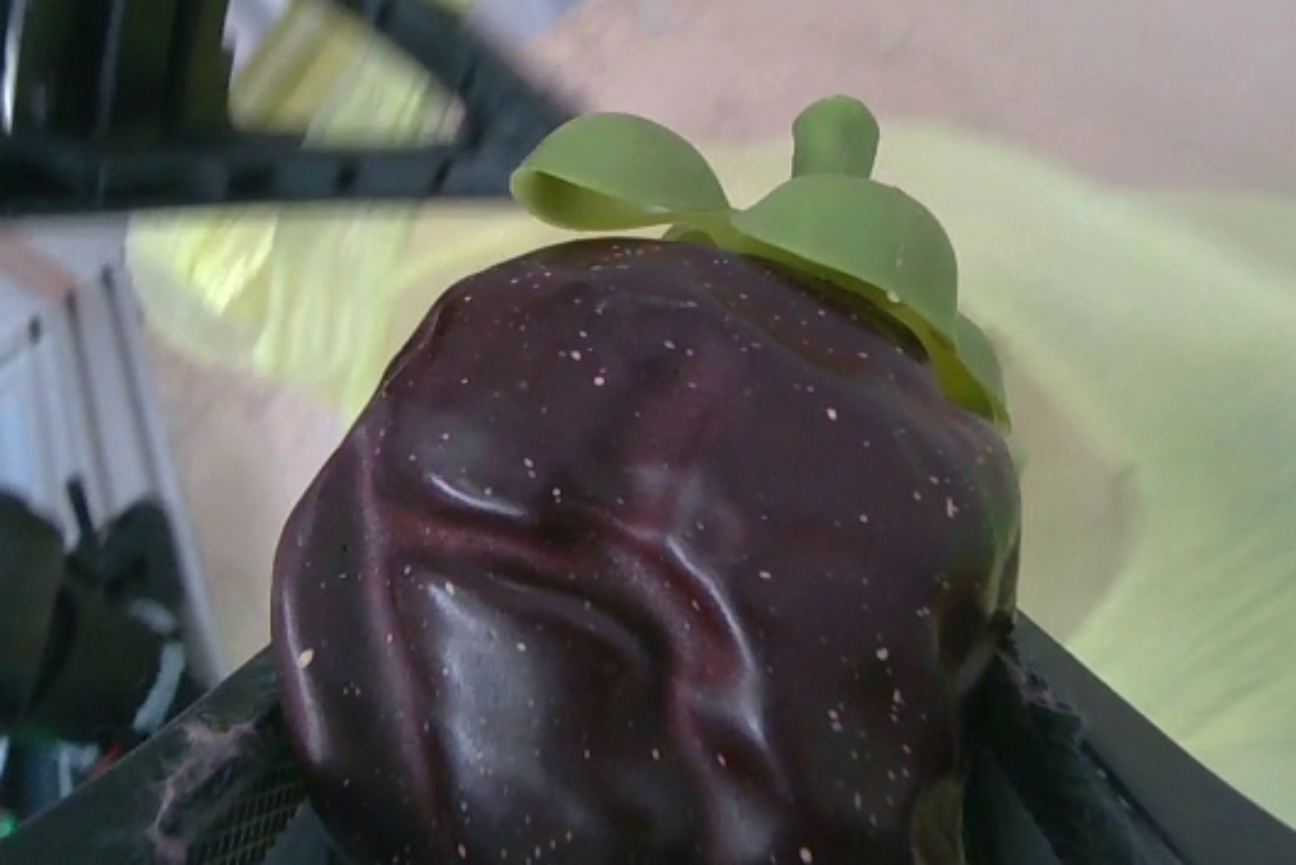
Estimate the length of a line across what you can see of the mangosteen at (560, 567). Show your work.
True span ≈ 5.9 cm
Edges: (276, 567), (1014, 567)
Span in pixels = 1014 - 276 = 738 px
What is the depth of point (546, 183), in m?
0.087
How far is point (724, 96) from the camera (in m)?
0.541
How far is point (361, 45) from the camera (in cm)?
13.2
